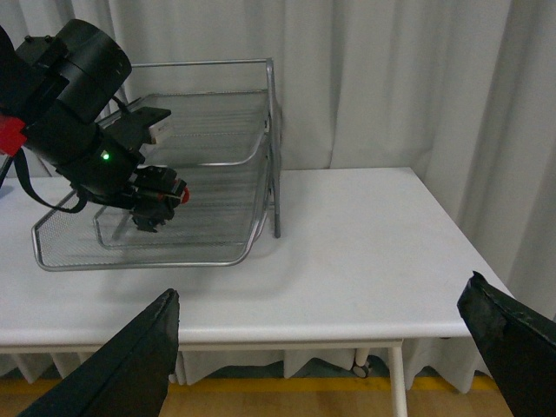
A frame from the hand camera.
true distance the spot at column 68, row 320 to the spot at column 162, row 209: 0.208 metres
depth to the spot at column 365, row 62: 0.650 metres
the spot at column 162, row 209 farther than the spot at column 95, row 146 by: 0.066 metres
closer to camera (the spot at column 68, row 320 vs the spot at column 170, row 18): the spot at column 68, row 320
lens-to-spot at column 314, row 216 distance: 0.635 metres
